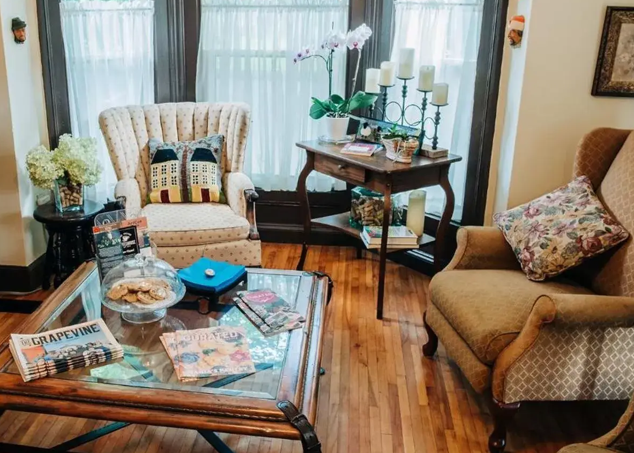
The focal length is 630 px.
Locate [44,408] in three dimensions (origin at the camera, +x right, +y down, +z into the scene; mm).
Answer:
(-752, 500, 1714)

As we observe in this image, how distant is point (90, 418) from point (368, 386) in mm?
1258

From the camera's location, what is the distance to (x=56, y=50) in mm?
3477

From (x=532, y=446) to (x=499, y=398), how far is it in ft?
0.94

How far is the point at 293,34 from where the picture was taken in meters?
3.85

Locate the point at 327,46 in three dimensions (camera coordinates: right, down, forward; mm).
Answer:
(54, -1014, 3533)

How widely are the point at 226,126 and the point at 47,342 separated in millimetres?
1983

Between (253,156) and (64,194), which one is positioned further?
(253,156)

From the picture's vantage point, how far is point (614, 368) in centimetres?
233

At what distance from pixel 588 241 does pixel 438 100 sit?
103 centimetres

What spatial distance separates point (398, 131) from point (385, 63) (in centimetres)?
37

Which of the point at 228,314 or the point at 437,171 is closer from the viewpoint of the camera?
the point at 228,314

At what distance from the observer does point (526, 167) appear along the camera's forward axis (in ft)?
10.5

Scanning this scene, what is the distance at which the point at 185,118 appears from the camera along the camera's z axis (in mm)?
3661

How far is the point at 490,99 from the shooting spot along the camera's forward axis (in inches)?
134

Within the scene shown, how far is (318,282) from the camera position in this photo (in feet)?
8.36

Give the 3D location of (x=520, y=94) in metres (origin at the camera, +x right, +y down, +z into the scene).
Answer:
(0.98, -0.64, 3.11)

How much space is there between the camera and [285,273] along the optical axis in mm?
2610

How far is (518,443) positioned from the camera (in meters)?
2.42

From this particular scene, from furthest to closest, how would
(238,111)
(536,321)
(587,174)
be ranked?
1. (238,111)
2. (587,174)
3. (536,321)

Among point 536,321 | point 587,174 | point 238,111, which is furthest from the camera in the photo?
point 238,111

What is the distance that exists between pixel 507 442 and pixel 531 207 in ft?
3.21
